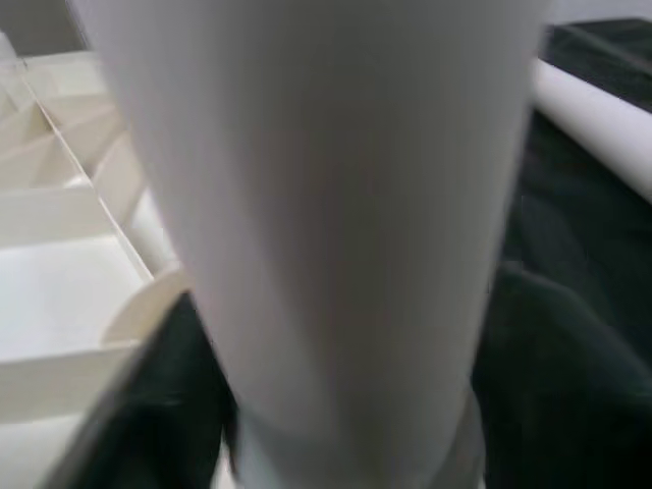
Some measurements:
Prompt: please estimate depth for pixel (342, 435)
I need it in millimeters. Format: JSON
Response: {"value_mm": 57}

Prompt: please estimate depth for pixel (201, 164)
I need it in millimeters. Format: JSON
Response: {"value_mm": 50}

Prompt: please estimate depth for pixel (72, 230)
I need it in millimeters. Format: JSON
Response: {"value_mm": 241}

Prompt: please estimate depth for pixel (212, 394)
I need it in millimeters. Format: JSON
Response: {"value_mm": 60}

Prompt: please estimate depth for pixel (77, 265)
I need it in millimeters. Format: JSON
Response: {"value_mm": 225}

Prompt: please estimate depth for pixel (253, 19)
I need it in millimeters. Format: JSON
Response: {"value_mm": 40}

